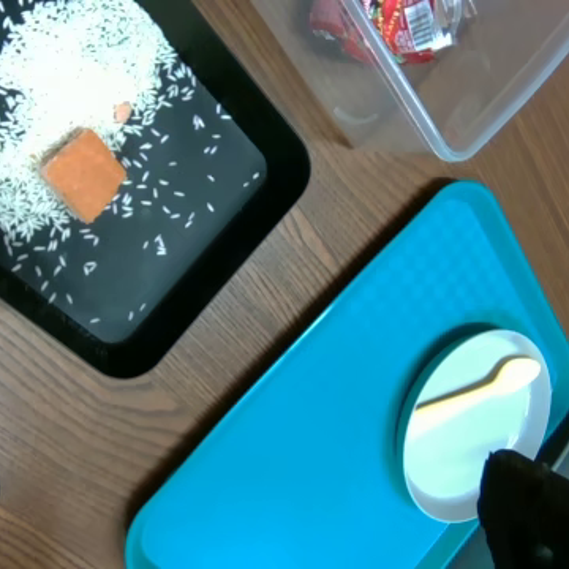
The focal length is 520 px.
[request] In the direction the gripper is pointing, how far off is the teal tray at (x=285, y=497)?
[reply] 22.7 cm.
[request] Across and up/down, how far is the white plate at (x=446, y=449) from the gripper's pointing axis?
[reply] Right 19.3 cm, down 27.5 cm.
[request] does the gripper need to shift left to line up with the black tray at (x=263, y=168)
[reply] No.
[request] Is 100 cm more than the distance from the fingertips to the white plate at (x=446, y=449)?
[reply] Yes.
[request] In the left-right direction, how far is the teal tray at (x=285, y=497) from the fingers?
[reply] Right 3.8 cm.
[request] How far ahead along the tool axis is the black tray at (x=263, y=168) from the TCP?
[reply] 28.1 cm.
